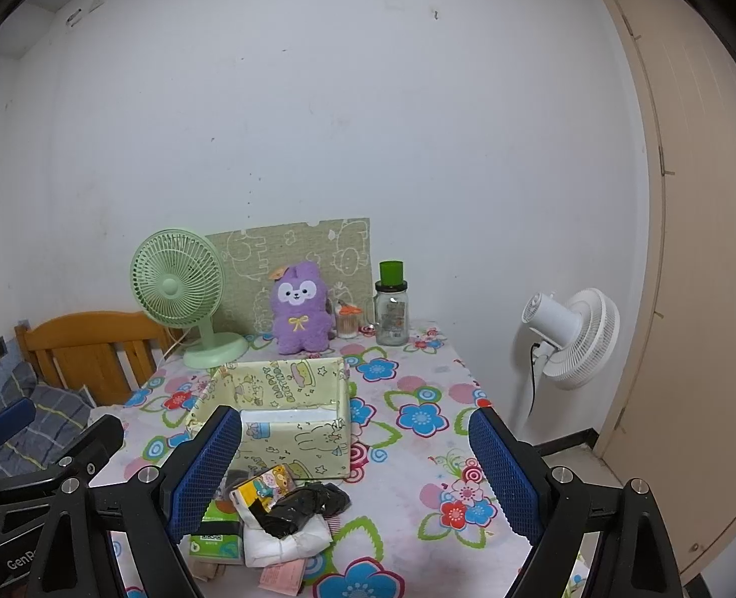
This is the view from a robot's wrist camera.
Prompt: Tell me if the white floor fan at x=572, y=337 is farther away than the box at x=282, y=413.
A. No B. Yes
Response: B.

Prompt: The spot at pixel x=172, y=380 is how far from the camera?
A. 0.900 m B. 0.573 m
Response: B.

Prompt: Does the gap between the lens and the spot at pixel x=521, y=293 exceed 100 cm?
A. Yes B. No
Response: B.

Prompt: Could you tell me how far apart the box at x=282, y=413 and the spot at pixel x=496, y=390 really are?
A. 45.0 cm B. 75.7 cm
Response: B.

